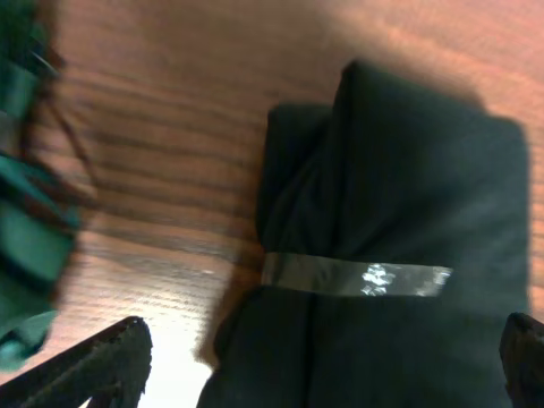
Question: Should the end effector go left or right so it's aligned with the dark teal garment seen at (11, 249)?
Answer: Left.

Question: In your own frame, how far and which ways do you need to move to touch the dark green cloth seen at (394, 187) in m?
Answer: 0.029 metres right, 0.018 metres up, 0.054 metres forward.

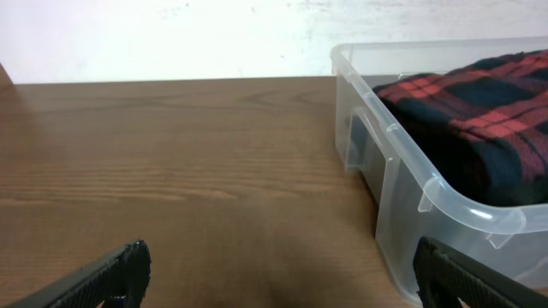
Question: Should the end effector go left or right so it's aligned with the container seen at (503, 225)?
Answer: Right.

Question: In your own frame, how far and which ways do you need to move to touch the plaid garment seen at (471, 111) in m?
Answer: 0.152 metres right, 0.008 metres up, 0.137 metres forward.

